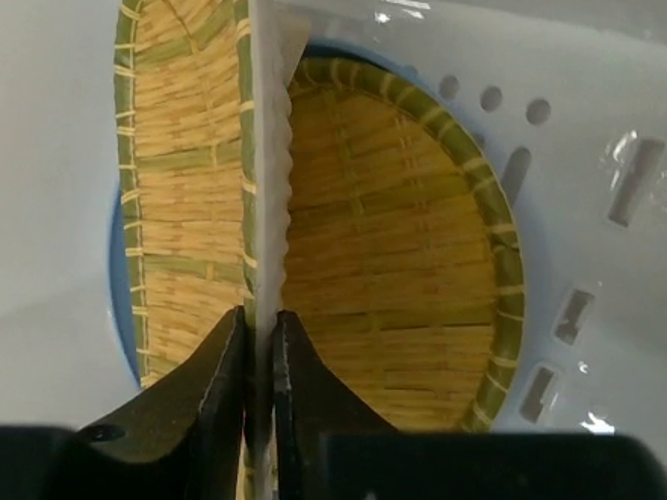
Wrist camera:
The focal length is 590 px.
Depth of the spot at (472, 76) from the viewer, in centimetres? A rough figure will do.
23 cm from the camera.
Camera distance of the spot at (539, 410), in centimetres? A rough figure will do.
About 22 cm.
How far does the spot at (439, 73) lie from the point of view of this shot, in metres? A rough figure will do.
Roughly 0.24 m.
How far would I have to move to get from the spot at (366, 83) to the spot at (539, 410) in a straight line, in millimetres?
~134 mm
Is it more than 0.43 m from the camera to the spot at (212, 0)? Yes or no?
No
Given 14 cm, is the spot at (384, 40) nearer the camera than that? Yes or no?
No
